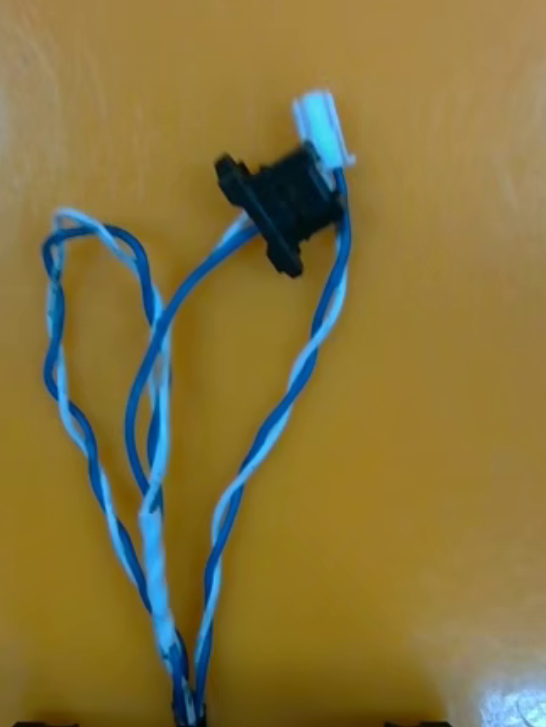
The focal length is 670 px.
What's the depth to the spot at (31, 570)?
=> roughly 0.091 m
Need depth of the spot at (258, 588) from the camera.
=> roughly 0.093 m
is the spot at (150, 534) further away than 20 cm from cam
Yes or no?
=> no
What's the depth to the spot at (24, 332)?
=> roughly 0.084 m
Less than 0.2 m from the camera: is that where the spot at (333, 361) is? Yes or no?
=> yes
